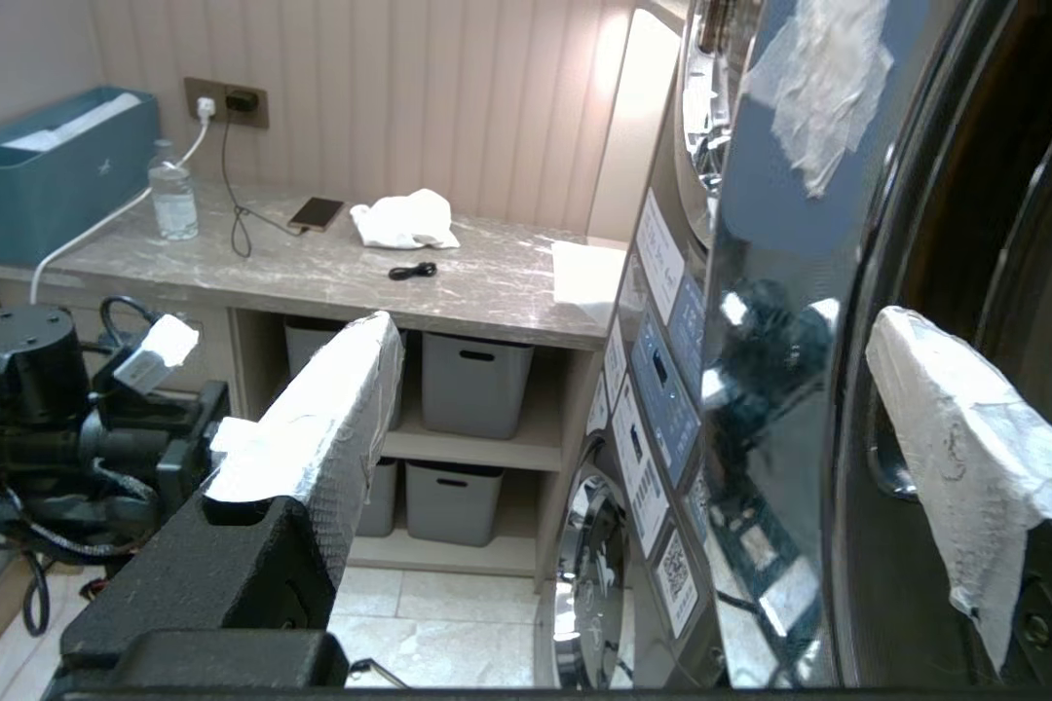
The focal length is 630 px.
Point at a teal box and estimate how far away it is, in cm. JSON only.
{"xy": [52, 170], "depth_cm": 111.6}
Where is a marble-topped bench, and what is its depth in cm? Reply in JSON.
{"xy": [366, 277], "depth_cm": 127.9}
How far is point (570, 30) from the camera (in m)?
1.389
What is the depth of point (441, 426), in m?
1.518
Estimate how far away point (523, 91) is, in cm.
145.2
